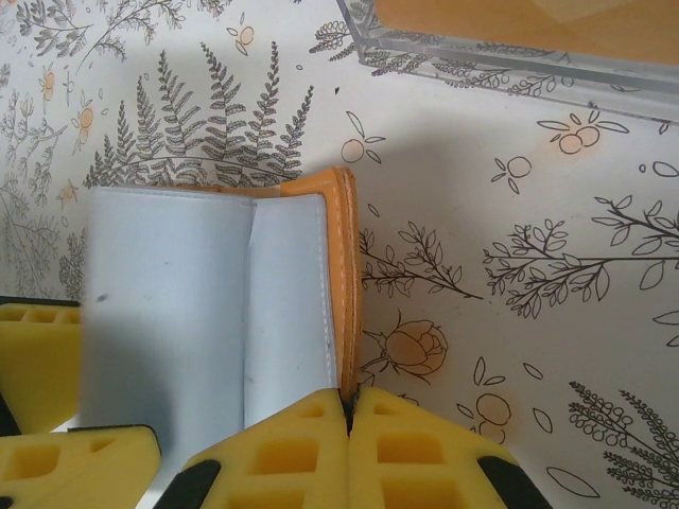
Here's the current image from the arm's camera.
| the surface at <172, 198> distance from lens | 12.9 cm. |
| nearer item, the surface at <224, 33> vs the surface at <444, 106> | The surface at <444, 106>. |
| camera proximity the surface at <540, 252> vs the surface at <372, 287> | The surface at <540, 252>. |
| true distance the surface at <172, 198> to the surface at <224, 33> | 8.6 cm. |
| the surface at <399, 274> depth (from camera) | 12.5 cm. |
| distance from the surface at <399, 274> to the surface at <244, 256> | 4.9 cm. |
